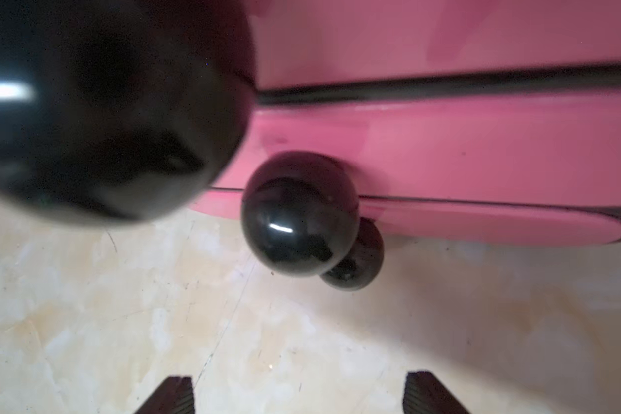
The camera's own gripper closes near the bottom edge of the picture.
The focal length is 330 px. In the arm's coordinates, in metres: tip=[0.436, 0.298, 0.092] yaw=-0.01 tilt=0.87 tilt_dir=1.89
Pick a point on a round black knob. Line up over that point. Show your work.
Round black knob: pixel (299, 199)
Where the gripper would land: (350, 376)
Gap right in the picture ≈ 0.011 m, ignoring height (the point only appears left of the landing spot because of the viewpoint)
Gap up in the picture ≈ 0.047 m
Picture right, in the arm's axes = (cos(yaw), sin(yaw)) = (cos(-0.01), sin(-0.01)) = (1.000, -0.010)
Picture up, in the arm's axes = (-sin(yaw), cos(yaw)) = (0.010, 1.000)
Move = gap right · picture right + gap up · picture up = 0.011 · (1.000, -0.010) + 0.047 · (0.010, 1.000) = (0.011, 0.047) m
New position = tip + move = (0.436, 0.298) + (0.011, 0.047) = (0.447, 0.345) m
Length of the move = √(0.011² + 0.047²) = 0.048 m
Lined up before moving (within 0.02 m)? 0.048 ≥ 0.02, so no
